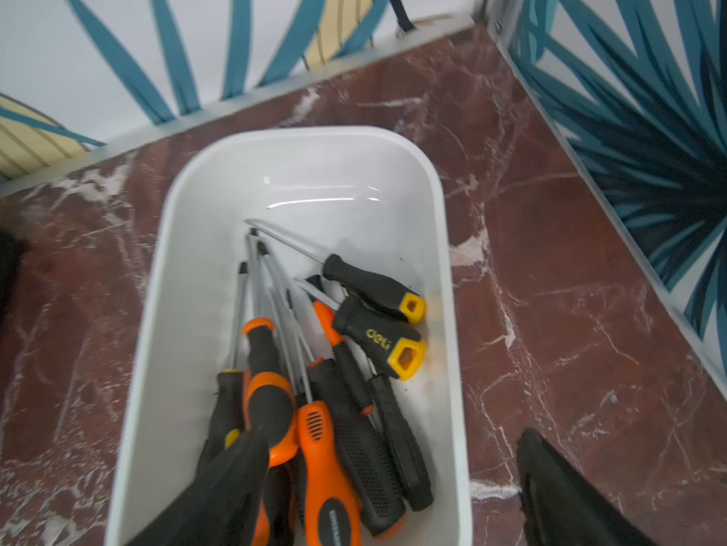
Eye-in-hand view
Relative to the gripper, is the screwdrivers at x=327, y=426 on the left?
Options: No | Yes
Yes
Depth estimate for the screwdrivers at x=327, y=426, please.
Options: 12.5 in | 6.9 in
6.9 in
